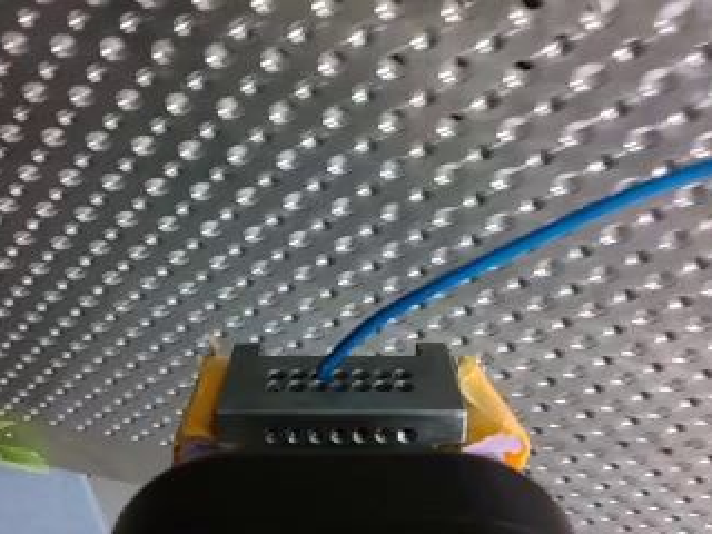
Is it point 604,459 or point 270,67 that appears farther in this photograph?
point 604,459

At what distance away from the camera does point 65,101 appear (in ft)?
0.849

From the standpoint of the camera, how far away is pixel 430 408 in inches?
4.19

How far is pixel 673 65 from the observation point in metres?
0.204

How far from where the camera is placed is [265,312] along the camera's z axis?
1.048ft

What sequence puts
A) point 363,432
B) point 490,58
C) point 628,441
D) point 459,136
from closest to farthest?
point 363,432 → point 490,58 → point 459,136 → point 628,441

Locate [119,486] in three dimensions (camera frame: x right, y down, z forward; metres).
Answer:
(-0.191, 0.177, 0.531)

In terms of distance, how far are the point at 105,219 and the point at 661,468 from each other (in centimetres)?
29.4

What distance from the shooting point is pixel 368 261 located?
283 millimetres

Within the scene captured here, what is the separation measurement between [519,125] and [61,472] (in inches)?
18.22

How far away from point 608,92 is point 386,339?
149 mm

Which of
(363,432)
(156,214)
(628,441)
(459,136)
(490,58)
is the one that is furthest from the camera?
(628,441)

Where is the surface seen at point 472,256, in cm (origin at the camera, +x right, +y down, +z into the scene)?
(4.7, -0.4, 26.9)

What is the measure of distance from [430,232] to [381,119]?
5.3cm

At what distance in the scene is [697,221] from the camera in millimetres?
238

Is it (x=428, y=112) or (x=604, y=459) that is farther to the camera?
(x=604, y=459)

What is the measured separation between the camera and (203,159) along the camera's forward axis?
264 millimetres

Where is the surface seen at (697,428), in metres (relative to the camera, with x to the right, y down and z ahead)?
(0.155, 0.073, 0.311)

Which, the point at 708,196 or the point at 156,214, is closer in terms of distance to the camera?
the point at 708,196

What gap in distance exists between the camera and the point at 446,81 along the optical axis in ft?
0.727

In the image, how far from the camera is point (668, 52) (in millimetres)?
202

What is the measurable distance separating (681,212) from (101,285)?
0.260 metres

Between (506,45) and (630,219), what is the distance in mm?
79
